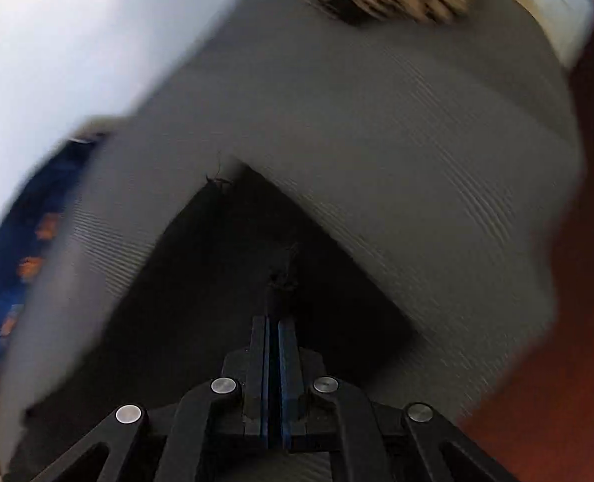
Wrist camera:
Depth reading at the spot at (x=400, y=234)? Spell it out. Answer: eighteen centimetres
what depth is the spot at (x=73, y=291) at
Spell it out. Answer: thirty-three centimetres
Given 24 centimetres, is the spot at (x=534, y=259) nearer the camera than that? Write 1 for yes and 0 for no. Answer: 1
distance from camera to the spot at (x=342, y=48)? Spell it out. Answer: twenty-seven centimetres
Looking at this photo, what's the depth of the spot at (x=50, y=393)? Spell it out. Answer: twenty-nine centimetres
